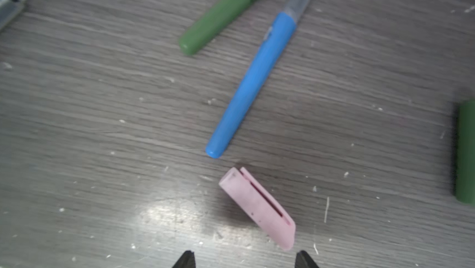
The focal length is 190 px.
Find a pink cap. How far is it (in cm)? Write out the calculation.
Position in the image: (258, 208)
Endpoints: (227, 171), (294, 241)
Size in the image = √((294 - 227)² + (241 - 171)²) = 97 px
Physical size ≈ 6.2 cm
Depth = focal length × physical size / size in the image = 190 × 6.2 / 97 = 12.1 cm
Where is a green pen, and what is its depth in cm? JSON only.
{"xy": [220, 18], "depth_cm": 10.0}
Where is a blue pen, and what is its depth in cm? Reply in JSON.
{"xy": [251, 81], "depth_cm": 10.1}
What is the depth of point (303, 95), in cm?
11.0
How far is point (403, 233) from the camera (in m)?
0.12
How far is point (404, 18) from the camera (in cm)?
10.4
